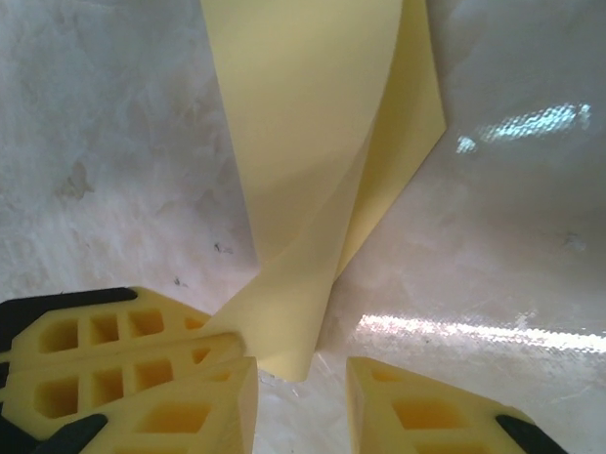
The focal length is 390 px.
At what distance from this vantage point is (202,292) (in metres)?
0.21

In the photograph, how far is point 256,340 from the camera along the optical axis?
0.15 m

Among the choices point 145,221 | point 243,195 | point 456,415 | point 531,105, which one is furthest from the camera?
point 145,221

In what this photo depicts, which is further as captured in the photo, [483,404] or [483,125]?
[483,125]

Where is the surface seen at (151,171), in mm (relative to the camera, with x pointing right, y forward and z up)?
(-85, 214, 31)

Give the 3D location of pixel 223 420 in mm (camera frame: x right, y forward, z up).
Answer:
(-13, 62, -31)

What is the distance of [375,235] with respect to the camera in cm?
13.9

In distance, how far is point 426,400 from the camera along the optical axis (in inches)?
2.74

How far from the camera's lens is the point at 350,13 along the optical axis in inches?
4.88

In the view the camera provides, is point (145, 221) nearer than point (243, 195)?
No

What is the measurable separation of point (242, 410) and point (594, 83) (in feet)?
0.36

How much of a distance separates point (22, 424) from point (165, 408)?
48mm

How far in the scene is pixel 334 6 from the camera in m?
0.13

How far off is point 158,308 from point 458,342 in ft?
0.33

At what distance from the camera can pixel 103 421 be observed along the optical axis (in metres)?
0.06

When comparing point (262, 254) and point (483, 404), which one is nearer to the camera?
point (483, 404)

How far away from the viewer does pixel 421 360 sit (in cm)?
14.0

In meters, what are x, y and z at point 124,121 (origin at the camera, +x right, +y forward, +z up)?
(-0.102, 0.219, 0.061)

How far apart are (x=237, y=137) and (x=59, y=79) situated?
17.2cm

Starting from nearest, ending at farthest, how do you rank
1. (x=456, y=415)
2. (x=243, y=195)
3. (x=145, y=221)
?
(x=456, y=415), (x=243, y=195), (x=145, y=221)

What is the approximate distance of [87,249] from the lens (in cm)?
29.4

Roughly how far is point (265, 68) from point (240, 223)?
0.07m
